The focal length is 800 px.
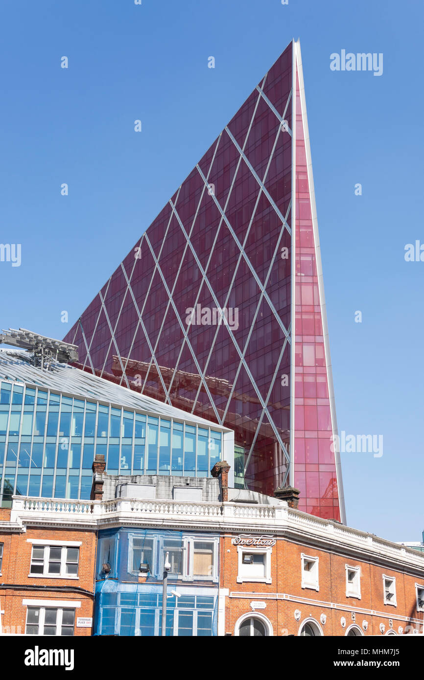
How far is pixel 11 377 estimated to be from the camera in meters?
76.6

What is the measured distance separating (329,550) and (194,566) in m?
9.07

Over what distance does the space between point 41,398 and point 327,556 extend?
117 ft

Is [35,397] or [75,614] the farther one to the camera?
[35,397]

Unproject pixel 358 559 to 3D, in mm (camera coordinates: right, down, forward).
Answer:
(9308, 13939, 50844)

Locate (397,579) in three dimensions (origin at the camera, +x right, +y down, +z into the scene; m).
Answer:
(12.46, 16.07, 53.72)

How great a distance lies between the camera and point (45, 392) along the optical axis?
75125 mm

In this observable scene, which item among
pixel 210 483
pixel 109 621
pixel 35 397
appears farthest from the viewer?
pixel 35 397

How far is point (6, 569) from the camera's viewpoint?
44781mm

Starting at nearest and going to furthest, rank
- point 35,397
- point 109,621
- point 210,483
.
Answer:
point 109,621 < point 210,483 < point 35,397

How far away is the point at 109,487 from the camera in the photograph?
2138 inches

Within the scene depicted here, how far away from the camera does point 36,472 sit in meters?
72.4

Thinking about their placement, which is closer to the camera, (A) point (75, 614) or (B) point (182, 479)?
(A) point (75, 614)

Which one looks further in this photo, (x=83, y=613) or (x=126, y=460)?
(x=126, y=460)

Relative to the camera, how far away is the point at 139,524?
45.4 m

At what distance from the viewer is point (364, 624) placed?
4928cm

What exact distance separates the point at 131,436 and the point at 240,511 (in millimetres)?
31025

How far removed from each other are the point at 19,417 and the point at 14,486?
6.44 meters

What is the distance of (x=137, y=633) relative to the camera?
43.0 metres

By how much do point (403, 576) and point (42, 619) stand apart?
24498 mm

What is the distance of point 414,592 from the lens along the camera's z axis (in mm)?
54688

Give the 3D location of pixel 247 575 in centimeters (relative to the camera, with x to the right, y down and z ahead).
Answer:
(203, 1331, 4522)

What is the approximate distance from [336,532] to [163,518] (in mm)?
11494
